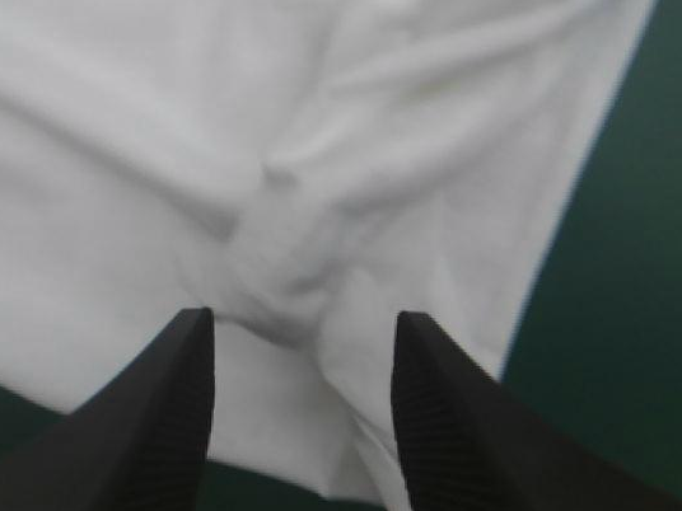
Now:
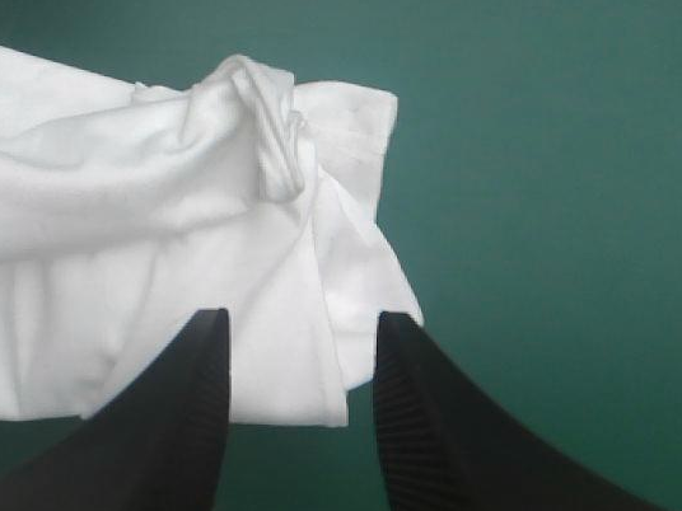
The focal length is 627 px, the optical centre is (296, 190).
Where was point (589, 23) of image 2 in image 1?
out of view
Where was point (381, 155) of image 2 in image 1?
out of view
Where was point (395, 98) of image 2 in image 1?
out of view
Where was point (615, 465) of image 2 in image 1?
out of view
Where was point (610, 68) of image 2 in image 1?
out of view
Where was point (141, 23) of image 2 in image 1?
out of view
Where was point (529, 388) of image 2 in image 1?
out of view
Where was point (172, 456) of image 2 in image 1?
on the gripper
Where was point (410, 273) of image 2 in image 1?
out of view
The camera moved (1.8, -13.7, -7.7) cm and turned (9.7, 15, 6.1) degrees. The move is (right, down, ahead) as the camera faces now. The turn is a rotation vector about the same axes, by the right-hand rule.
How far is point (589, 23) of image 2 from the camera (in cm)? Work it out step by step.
Match in image 1: out of view, so can't triangulate
Depth ~ 24.8 cm
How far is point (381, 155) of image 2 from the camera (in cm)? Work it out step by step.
Match in image 1: out of view, so can't triangulate
Depth ~ 24.3 cm
